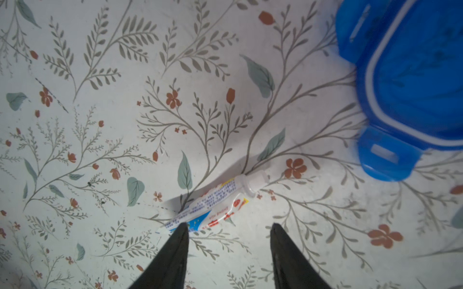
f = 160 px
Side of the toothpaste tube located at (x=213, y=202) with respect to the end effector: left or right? Left
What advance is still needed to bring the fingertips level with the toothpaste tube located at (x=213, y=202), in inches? 1.3 inches
